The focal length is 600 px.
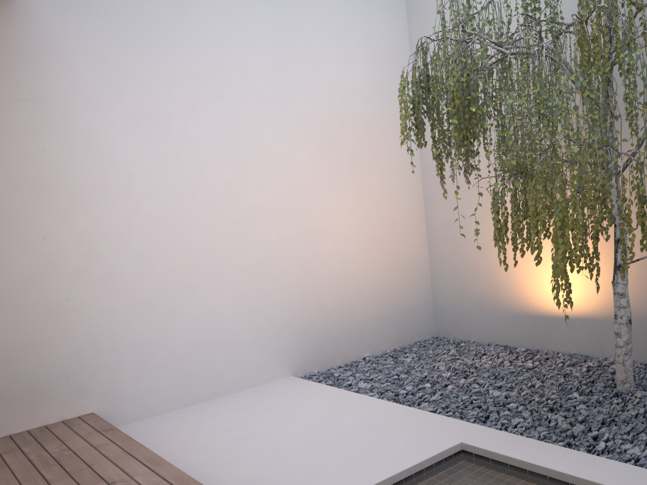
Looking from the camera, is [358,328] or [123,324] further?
[358,328]

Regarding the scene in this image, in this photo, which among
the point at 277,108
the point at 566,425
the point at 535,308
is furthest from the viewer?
the point at 277,108

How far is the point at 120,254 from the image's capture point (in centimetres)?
422

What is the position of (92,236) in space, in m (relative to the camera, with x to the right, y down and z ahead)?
(-1.35, -0.02, 4.15)

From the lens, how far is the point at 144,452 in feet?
10.4

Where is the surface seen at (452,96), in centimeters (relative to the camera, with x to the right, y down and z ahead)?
(59, -71, 286)

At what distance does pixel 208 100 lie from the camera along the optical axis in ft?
14.9

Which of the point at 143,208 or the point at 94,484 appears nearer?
the point at 94,484

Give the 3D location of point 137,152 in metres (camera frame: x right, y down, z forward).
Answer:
(-1.14, -0.56, 4.29)

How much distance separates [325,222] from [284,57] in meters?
1.27

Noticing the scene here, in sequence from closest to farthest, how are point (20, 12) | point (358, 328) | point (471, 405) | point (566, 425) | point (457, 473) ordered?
point (457, 473)
point (566, 425)
point (471, 405)
point (20, 12)
point (358, 328)

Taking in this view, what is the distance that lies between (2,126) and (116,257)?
912 mm

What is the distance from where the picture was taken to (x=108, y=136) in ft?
13.8

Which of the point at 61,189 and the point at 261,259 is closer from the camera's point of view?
the point at 61,189

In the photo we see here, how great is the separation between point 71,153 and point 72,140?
0.25 feet

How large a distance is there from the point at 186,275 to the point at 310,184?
3.77ft

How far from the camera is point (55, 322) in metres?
4.03

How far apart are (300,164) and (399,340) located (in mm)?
1752

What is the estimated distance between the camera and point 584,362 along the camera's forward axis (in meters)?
3.86

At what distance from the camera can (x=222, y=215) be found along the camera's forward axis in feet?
14.9

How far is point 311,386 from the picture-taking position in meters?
4.37

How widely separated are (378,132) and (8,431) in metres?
3.24

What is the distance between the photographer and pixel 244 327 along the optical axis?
4.60 m
